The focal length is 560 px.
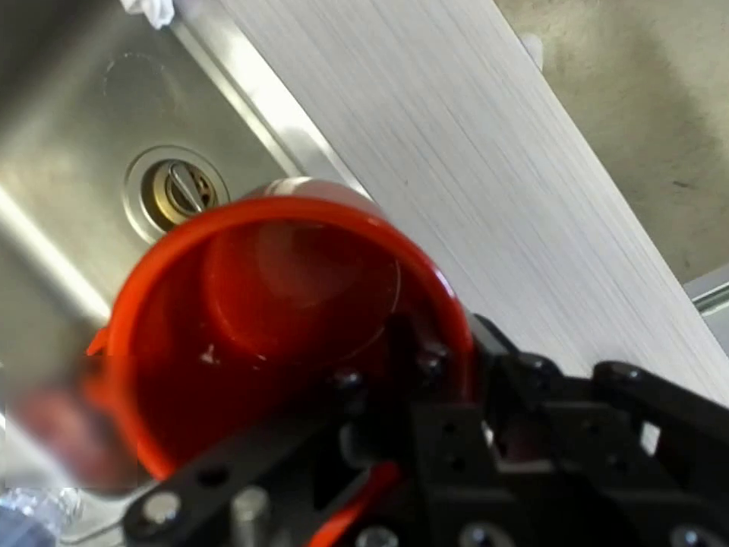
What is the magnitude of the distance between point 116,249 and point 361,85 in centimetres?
39.3

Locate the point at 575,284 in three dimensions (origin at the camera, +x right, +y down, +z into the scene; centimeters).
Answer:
(12.3, 0.6, 33.4)

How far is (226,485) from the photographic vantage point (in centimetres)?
8.9

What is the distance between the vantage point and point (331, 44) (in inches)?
12.03

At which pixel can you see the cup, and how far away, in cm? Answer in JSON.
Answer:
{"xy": [294, 282], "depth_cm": 20.7}

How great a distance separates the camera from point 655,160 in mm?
1196

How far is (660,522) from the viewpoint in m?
0.077

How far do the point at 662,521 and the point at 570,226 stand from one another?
263 millimetres

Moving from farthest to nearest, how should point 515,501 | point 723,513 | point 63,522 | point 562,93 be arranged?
point 562,93 > point 63,522 > point 723,513 > point 515,501

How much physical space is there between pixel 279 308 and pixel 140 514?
0.129 m

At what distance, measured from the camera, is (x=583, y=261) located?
1.077 feet

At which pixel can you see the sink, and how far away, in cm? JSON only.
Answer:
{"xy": [73, 152], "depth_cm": 54.8}

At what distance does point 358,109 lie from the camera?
31.7 cm

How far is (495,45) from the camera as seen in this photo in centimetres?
29.2

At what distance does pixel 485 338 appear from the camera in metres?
0.147

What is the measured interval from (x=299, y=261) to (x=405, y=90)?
14.8 centimetres

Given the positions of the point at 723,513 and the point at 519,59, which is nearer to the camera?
the point at 723,513

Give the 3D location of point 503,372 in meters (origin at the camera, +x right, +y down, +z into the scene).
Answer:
(0.032, 0.023, 0.132)

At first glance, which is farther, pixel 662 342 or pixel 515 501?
pixel 662 342
